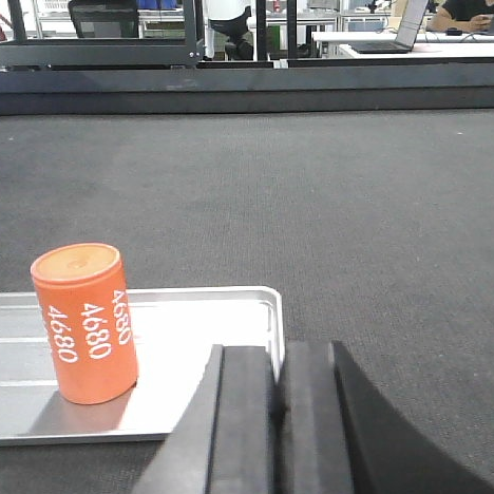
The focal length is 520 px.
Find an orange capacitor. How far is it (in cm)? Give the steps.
Position in the image: (84, 322)
Endpoints: (71, 245), (108, 401)
Size in pixels = √((108 - 71)² + (401 - 245)²) = 160 px
Actual size ≈ 9.1 cm
Distance = focal length · actual size / size in pixels = 520 · 9.1 / 160 = 29.6 cm
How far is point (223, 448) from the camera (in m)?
0.083
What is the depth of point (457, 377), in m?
0.317
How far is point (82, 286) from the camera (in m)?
0.269
